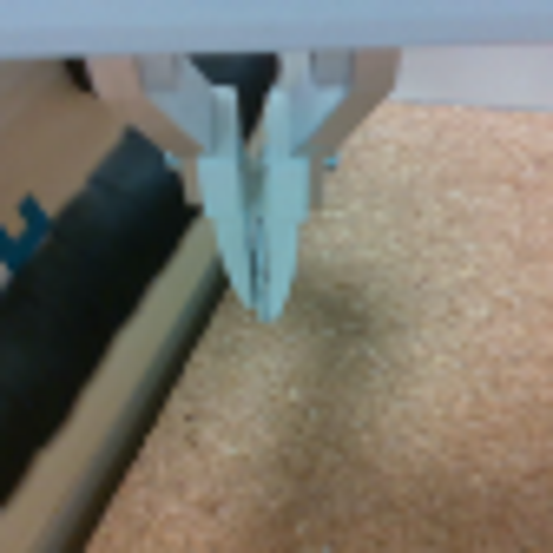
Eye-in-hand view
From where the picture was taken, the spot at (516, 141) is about 14.4 inches away.
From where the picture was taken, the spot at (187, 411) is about 11.9 inches away.
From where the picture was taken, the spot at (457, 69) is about 15.0 inches away.
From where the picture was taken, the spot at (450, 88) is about 15.2 inches away.
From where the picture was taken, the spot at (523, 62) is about 14.6 inches away.
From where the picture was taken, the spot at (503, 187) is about 13.7 inches away.
